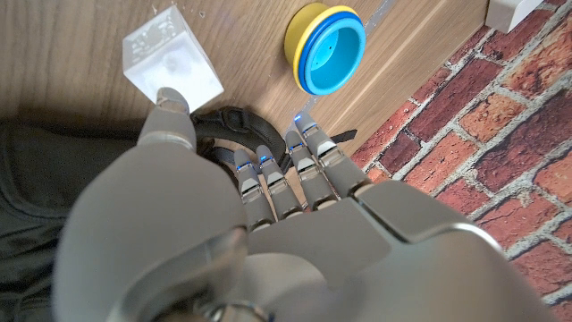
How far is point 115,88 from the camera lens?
19.5 centimetres

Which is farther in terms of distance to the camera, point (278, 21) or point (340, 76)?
point (340, 76)

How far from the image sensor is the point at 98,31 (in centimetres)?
16.3

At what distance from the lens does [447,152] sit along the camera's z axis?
1.392 ft

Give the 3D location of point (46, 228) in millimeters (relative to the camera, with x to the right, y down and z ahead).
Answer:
(-152, 37, 129)

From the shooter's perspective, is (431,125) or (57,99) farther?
(431,125)

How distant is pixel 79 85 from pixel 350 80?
0.352m

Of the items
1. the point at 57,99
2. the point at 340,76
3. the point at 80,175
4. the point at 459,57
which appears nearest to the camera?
the point at 80,175

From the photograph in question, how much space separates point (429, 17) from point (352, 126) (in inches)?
8.08

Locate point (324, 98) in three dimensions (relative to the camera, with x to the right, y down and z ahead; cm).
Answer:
(7.6, -10.8, 34.7)

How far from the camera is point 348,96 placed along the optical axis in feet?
1.213

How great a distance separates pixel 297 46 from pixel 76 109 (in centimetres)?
22.5

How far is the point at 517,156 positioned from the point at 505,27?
0.220 metres

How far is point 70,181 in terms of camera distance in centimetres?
14.2

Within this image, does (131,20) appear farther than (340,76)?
No

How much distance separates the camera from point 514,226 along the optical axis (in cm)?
35.6

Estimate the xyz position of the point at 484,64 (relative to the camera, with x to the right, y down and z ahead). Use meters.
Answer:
(0.414, -0.190, 0.405)

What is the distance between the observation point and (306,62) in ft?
0.698

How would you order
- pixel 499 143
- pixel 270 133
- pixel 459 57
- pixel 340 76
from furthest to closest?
pixel 459 57 → pixel 499 143 → pixel 270 133 → pixel 340 76

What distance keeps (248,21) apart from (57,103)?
193mm

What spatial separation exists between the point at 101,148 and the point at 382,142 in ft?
1.758

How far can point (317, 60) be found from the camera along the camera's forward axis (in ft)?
0.844

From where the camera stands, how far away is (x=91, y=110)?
0.652 ft
